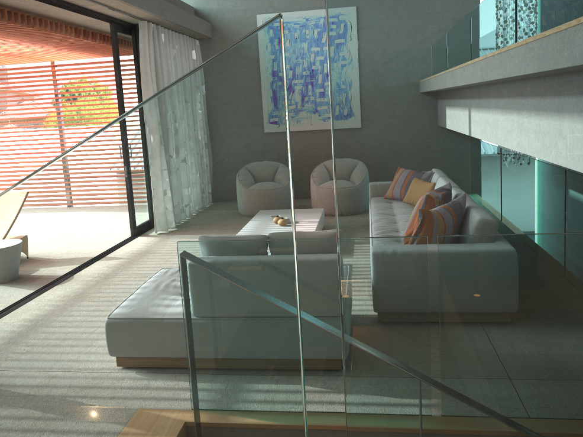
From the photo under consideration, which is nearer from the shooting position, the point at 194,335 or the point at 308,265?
the point at 194,335

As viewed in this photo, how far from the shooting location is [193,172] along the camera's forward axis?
0.55 meters

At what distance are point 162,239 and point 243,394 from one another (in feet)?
0.64

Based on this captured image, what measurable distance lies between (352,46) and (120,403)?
0.48 m

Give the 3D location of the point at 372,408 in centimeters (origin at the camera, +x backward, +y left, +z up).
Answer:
(-58, -9, -20)

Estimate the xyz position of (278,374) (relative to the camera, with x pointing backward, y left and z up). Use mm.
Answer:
(-591, 14, -171)

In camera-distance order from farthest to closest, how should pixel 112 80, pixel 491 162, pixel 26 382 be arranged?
pixel 112 80
pixel 26 382
pixel 491 162

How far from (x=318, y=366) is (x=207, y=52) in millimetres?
7452

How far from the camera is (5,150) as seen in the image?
10.1m

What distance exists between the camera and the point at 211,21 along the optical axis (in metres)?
8.99

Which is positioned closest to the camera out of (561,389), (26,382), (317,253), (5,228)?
(561,389)

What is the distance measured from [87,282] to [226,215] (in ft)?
0.60

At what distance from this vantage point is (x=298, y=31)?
879cm

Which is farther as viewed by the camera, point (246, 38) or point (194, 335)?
point (194, 335)

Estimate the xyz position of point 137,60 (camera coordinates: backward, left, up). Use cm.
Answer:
(-732, 220, 226)

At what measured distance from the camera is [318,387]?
9.63 feet

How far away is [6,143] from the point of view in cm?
1861

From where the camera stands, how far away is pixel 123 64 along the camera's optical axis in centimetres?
709

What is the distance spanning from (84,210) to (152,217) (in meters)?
0.08

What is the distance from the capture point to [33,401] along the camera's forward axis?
0.64 m

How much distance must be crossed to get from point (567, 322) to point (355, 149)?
0.27m

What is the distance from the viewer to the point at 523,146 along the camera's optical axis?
502 millimetres

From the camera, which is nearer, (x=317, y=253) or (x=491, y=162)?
(x=491, y=162)
